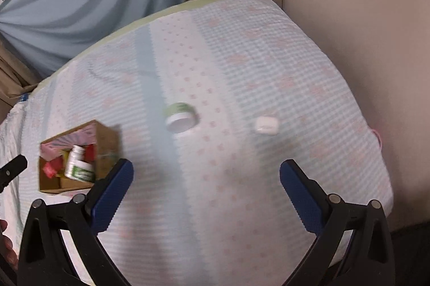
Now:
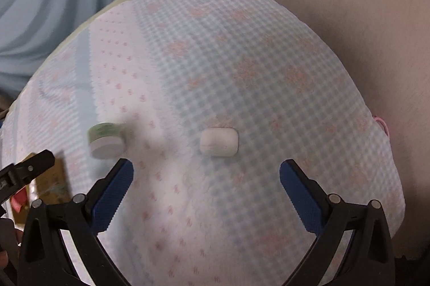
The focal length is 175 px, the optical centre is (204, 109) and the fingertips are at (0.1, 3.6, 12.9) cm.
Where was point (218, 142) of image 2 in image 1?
[267, 125]
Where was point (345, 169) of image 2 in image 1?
[346, 153]
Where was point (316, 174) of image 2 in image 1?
[327, 153]
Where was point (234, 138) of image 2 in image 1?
[277, 124]
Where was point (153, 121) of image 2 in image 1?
[219, 107]
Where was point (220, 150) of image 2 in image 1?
[267, 131]
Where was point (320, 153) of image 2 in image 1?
[330, 141]
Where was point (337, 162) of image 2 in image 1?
[341, 148]
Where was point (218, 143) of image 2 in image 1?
[267, 126]
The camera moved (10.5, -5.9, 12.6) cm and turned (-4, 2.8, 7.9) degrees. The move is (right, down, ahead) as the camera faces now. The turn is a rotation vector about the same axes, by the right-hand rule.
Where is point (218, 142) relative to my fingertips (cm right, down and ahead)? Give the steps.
Same point in image 1: (267, 125)
Lens distortion: too large to triangulate
Depth ≈ 25.6 cm
Right of the camera ≈ 2.2 cm
Down from the camera ≈ 4.9 cm
Offset = (right, down, depth) − fingertips = (2.2, 4.9, 25.6) − (0.1, 3.6, 12.9) = (2.1, 1.3, 12.7) cm
Would closing now pinch that exact spot? no
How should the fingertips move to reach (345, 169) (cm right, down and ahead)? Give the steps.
Same point in image 1: (346, 153)
Lens distortion: too large to triangulate
Depth ≈ 20.2 cm
Right of the camera ≈ 22.9 cm
Down from the camera ≈ 9.8 cm
Offset = (right, down, depth) − fingertips = (22.9, 9.8, 20.2) − (0.1, 3.6, 12.9) = (22.8, 6.2, 7.3) cm
Would closing now pinch that exact spot? no
